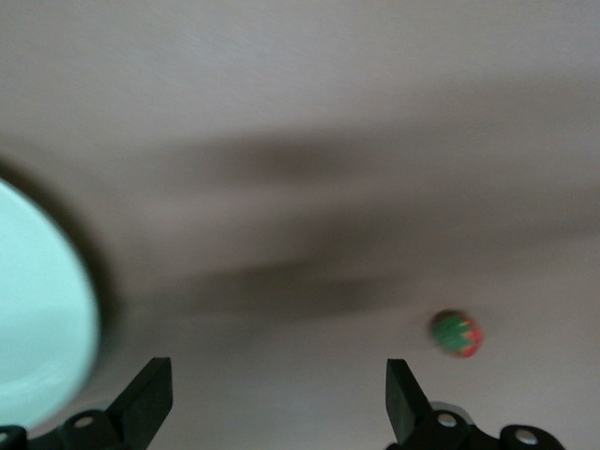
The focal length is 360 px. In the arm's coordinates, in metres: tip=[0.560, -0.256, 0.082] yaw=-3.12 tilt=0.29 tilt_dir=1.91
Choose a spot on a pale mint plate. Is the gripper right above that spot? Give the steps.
Pale mint plate: pixel (49, 316)
Spot straight below the gripper: (275, 275)
Error right in the picture ~ -0.145 m
Error up in the picture ~ -0.015 m
Picture right, in the arm's axes = (cos(yaw), sin(yaw)) = (cos(-3.12), sin(-3.12)) = (-1.000, -0.022)
Picture up, in the arm's axes = (-sin(yaw), cos(yaw)) = (0.022, -1.000)
Move = error right * picture right + error up * picture up = -0.145 * (-1.000, -0.022) + (-0.015) * (0.022, -1.000) = (0.145, 0.018) m
Goal = tip + move = (0.560, -0.256) + (0.145, 0.018) = (0.705, -0.238) m
Length of the move = sqrt(0.145**2 + 0.018**2) = 0.146 m
Lined up (within 0.02 m)? 0.146 >= 0.02, so no
